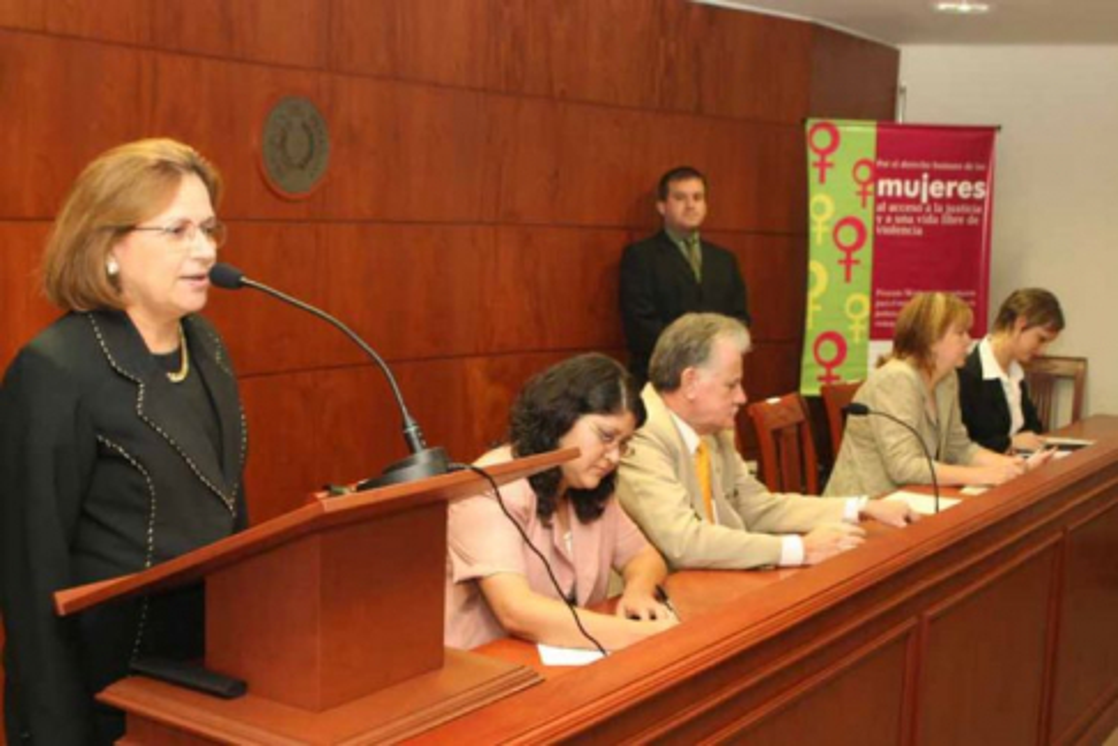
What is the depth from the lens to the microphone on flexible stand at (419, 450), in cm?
163.1
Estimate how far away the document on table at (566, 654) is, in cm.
234.8
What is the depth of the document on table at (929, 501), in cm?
392.8
